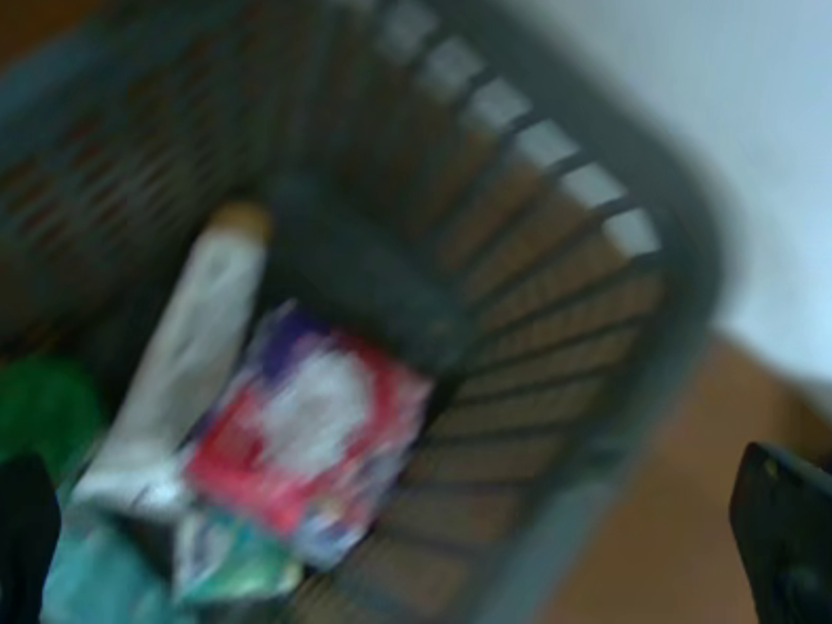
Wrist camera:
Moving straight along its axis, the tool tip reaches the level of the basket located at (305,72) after 39 centimeters.
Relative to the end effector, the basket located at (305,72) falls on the left.
